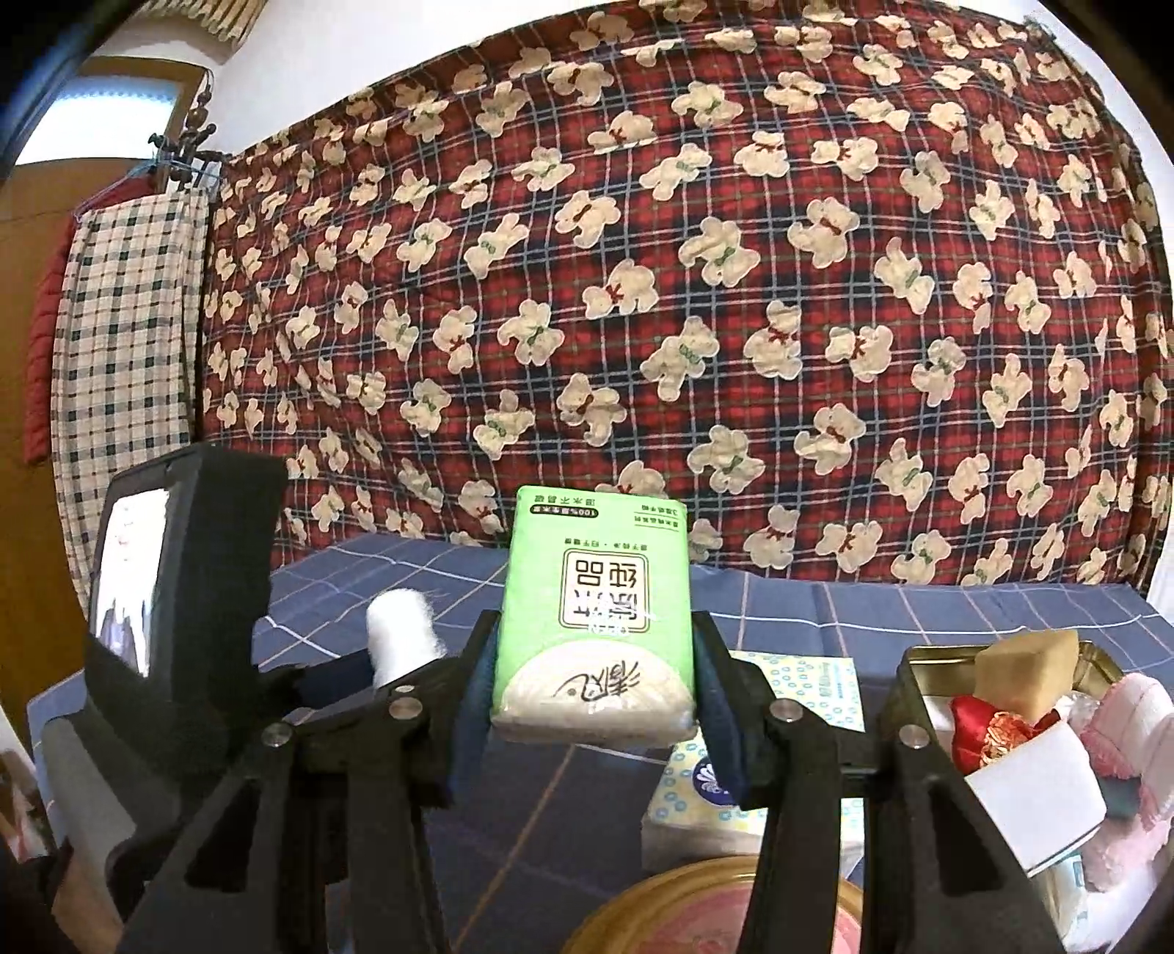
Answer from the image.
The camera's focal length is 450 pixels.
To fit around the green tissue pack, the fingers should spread 4.6 centimeters.
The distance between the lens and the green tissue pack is 10.4 centimeters.
